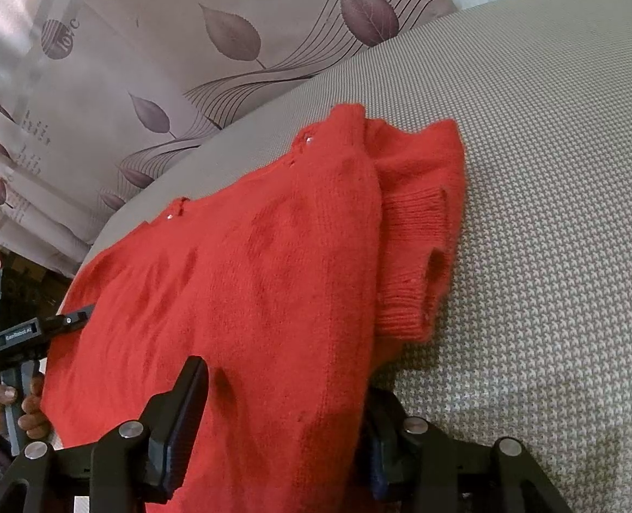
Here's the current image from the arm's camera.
Q: Tell me the distance from the viewpoint to the sweater at (x=262, y=300). Reply in plain English.
A: It's about 4.2 inches away.
Q: the depth at the leaf-patterned curtain at (x=165, y=43)? Reply in plain English.
A: Roughly 12.8 inches from the viewpoint.
Q: Does the gap between the lens and point (x=295, y=474) exceed 1 inch?
A: yes
Q: How far does point (x=479, y=53) lie from the point of view of this shot? Reply in plain English.
A: Depth: 7.8 inches.
Q: Which of point (x=59, y=457) and point (x=87, y=307) is the camera farther from? Reply in plain English.
A: Point (x=87, y=307) is more distant.
